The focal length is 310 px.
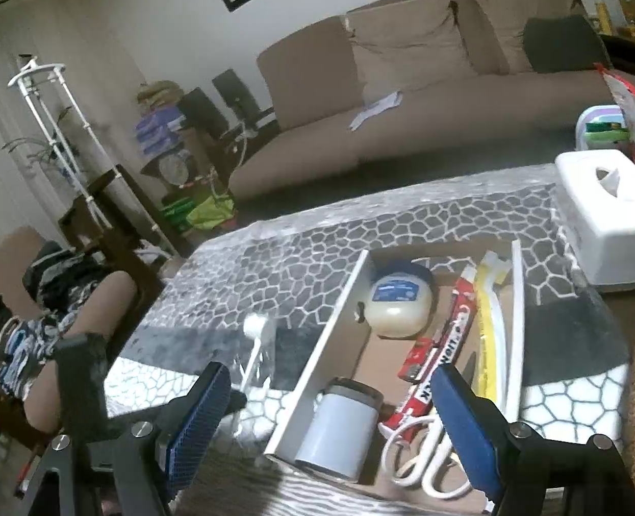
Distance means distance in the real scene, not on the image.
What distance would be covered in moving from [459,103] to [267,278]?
856 mm

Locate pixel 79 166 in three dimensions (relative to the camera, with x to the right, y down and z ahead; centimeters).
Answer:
(-121.1, -48.9, 120.9)

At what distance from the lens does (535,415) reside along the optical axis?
0.192 metres

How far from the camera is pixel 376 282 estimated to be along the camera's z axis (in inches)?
13.90

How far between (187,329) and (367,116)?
0.988m

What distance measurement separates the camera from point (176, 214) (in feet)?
5.767

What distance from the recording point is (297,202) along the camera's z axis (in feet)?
4.038

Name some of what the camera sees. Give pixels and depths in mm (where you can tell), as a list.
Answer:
- yellow pack (485,318): 272 mm
- petroleum jelly jar (398,303): 308 mm
- brown sofa (413,110): 960 mm
- white cup (337,425): 220 mm
- white tissue box (614,227)
- red tube (439,357)

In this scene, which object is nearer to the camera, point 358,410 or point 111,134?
point 358,410

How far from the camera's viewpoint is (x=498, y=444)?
59mm

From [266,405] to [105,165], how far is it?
1.614 meters

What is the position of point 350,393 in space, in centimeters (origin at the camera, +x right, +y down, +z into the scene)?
(2.7, 11.0, 23.9)

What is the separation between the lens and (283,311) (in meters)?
0.457

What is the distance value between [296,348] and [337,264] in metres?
0.155

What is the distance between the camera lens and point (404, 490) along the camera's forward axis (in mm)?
198

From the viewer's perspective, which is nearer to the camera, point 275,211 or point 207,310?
point 207,310

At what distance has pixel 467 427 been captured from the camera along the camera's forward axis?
0.242 feet
